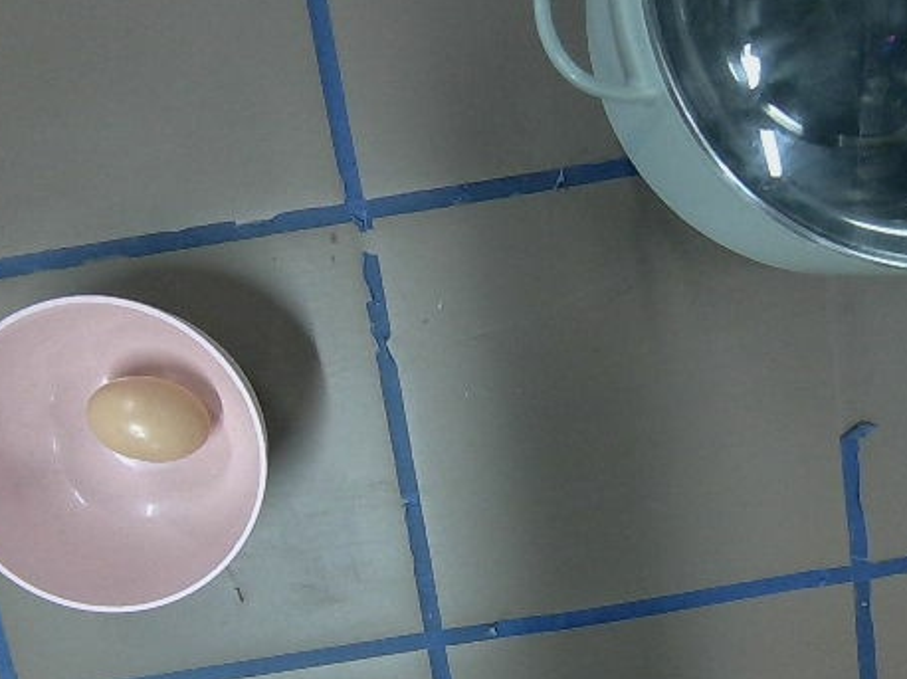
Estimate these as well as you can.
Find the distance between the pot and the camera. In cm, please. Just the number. 37.9
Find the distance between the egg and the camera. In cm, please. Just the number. 45.2
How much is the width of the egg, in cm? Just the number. 6.0
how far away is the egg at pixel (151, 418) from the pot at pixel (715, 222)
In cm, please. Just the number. 28.2
